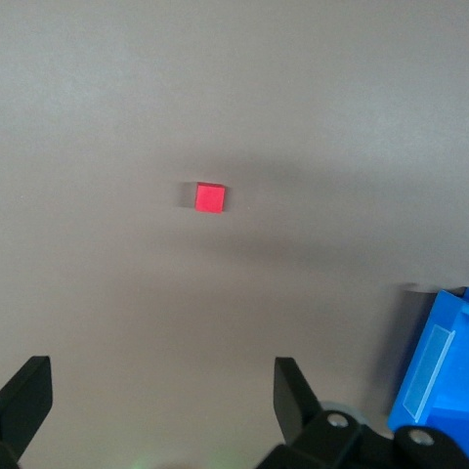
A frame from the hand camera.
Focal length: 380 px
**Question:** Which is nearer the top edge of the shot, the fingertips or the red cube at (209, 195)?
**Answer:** The red cube at (209, 195).

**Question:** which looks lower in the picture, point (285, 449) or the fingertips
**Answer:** Point (285, 449).

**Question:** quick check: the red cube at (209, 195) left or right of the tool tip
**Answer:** Right.

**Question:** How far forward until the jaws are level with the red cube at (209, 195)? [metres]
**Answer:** 0.350 m.

